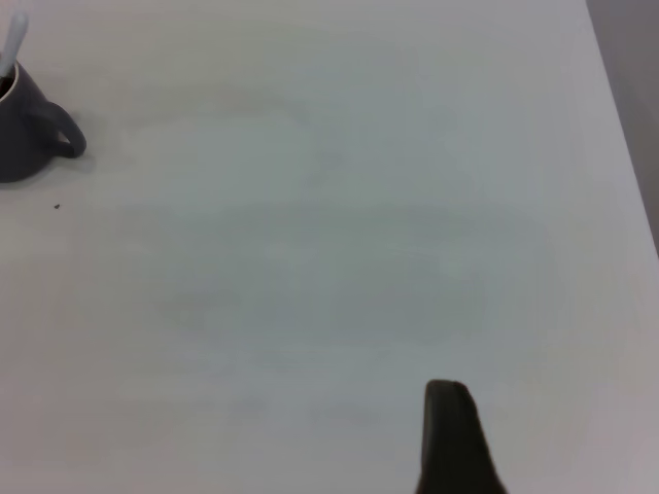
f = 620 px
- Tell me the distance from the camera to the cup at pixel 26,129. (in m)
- Roughly 0.538 meters from the viewpoint.
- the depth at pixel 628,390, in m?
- 0.493 meters from the camera.
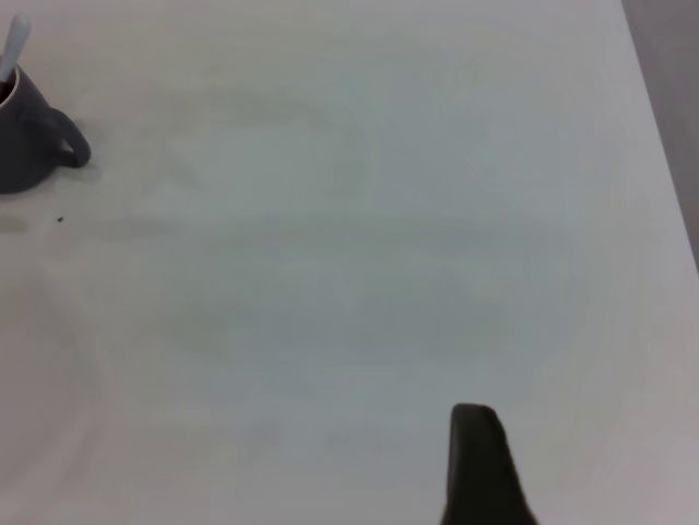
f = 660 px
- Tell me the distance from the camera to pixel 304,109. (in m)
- Roughly 0.626 meters from the viewpoint.
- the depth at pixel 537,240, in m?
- 0.564 meters from the camera.
